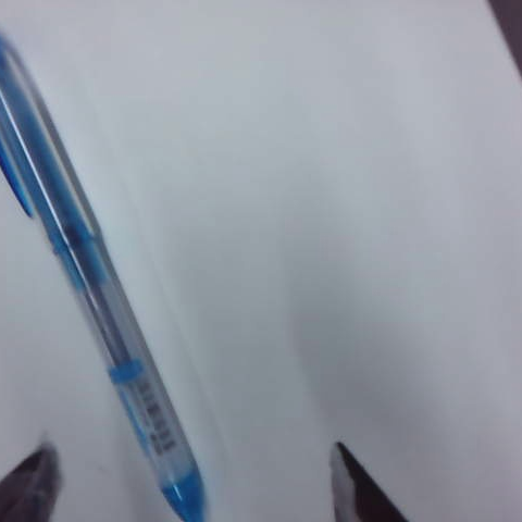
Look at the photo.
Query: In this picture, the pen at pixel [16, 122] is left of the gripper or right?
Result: left
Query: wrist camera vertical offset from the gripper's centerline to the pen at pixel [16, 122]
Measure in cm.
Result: 4.1 centimeters up
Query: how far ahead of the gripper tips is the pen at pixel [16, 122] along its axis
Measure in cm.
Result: approximately 7.8 centimeters
